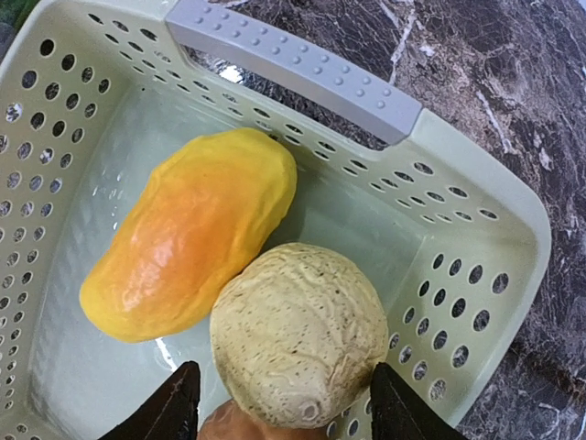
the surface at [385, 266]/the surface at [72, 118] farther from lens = surface at [385, 266]
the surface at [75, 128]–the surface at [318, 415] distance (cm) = 16.2
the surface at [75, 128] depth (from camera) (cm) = 12.9
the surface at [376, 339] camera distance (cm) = 9.2
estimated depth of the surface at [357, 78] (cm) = 7.7
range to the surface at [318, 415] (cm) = 7.9
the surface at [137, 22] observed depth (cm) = 8.2
